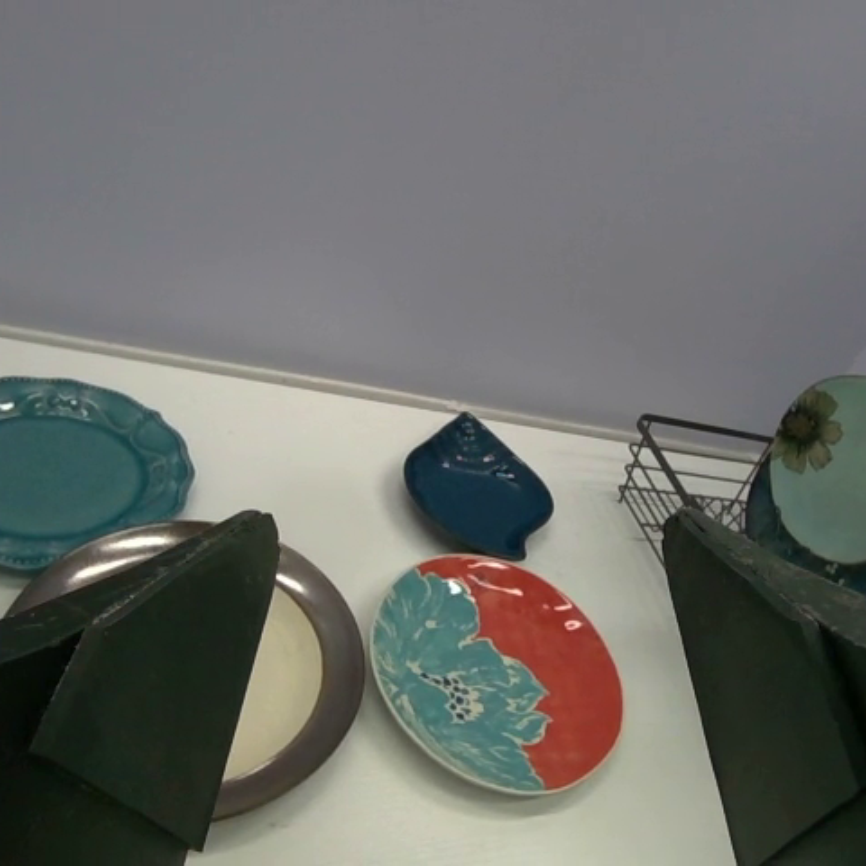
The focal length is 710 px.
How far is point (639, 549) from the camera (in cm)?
78.0
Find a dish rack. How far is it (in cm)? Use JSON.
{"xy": [670, 477], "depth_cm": 75.7}
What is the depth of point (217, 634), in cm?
11.9
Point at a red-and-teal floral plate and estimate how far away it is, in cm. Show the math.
Location: (495, 672)
Opposite edges: (400, 577), (592, 770)
Size in the image = √((592 - 400)² + (770 - 577)²) = 272 px
Actual size ≈ 20.9 cm
Distance = focal length · actual size / size in the image = 710 · 20.9 / 272 = 54.6 cm
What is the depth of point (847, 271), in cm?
92.0
